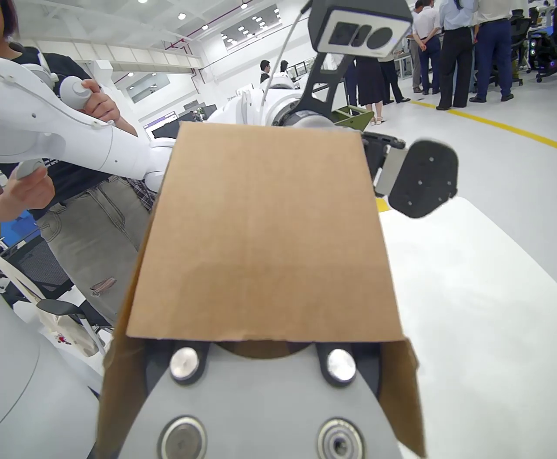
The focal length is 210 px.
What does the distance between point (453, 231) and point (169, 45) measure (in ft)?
22.35

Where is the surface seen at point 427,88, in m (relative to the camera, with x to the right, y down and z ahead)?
(2.461, -2.025, 2.985)

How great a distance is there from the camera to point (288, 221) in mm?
76

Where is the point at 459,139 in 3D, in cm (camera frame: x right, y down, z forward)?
(173.8, -71.7, 174.7)

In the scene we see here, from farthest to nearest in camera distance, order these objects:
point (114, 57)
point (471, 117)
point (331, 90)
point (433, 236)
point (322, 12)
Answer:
point (114, 57)
point (471, 117)
point (433, 236)
point (331, 90)
point (322, 12)

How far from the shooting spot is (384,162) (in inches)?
6.43

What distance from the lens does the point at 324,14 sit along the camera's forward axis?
0.12 meters

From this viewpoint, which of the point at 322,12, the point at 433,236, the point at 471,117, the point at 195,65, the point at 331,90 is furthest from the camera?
the point at 195,65

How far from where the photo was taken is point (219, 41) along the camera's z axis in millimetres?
4991

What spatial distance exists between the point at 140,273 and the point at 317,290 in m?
0.06

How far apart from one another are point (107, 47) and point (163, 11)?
1.36 metres

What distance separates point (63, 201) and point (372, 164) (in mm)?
661

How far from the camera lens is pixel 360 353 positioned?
0.06m

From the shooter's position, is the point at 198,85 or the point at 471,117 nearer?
the point at 471,117

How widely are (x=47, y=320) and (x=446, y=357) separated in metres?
1.51

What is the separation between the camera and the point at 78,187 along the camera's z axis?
0.48 metres

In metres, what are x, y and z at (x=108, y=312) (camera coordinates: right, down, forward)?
(-0.482, 0.283, 0.589)

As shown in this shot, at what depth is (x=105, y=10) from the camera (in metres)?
3.16

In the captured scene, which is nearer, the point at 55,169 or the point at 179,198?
the point at 179,198

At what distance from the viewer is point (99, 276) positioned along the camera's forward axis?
0.55m

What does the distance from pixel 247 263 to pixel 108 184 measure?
0.64m

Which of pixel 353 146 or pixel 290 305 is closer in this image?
pixel 290 305

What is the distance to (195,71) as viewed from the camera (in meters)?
5.14
